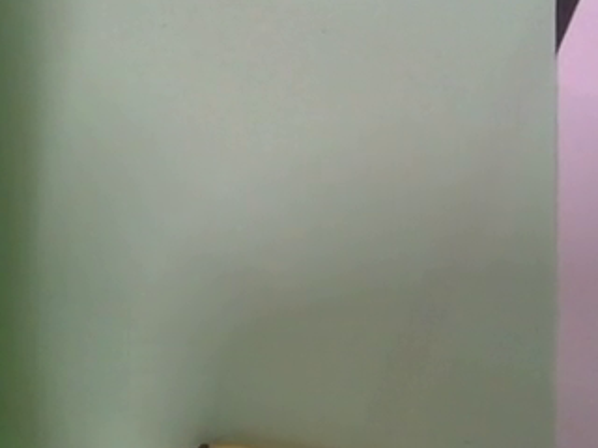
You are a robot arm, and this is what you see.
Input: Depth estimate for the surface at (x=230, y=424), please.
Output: Around 0.093 m.
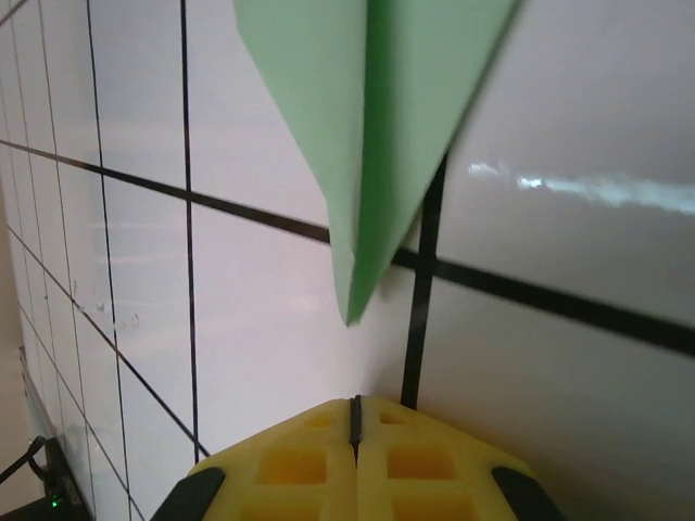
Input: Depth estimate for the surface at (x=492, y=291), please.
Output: Around 0.071 m.
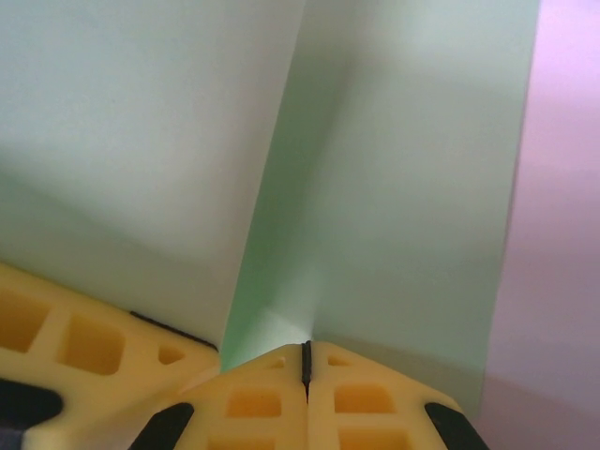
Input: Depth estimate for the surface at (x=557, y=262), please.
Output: Around 0.070 m.
